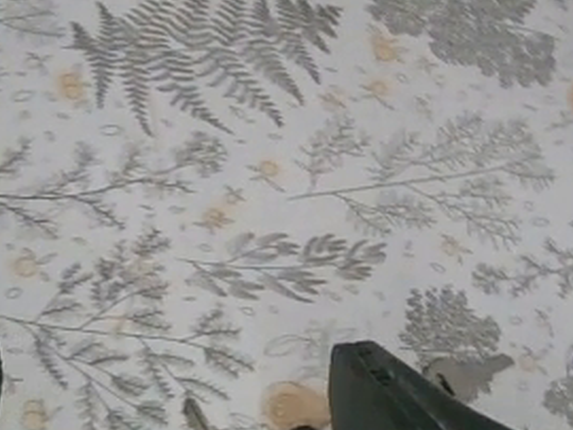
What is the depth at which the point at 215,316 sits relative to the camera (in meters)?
0.387

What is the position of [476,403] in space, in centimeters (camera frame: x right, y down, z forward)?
(9.5, 9.6, 42.6)

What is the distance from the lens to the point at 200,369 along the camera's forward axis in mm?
376

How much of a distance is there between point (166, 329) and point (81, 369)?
4.4 cm

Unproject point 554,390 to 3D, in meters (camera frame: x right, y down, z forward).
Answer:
(0.139, 0.093, 0.447)

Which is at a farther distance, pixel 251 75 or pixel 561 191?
pixel 561 191

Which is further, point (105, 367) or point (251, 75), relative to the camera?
point (251, 75)

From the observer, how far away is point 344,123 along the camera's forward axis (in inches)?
17.88

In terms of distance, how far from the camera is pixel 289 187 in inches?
16.82

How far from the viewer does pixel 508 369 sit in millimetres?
441

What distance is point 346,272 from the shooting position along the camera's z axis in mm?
423

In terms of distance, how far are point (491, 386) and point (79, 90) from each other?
0.256 m

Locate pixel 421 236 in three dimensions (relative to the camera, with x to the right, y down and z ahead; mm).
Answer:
(70, 12, 448)

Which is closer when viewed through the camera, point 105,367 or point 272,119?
point 105,367

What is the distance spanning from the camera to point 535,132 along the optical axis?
50.4 cm

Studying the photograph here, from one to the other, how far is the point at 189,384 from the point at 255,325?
44mm

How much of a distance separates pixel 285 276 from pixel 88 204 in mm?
103

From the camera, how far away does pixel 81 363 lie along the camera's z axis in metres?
0.356

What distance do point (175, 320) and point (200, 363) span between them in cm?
2.3

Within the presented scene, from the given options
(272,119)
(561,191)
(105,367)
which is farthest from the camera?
(561,191)

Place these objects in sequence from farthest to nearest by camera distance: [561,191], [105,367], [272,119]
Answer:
[561,191], [272,119], [105,367]

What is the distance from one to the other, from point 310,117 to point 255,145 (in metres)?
0.038

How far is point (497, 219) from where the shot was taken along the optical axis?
1.548ft
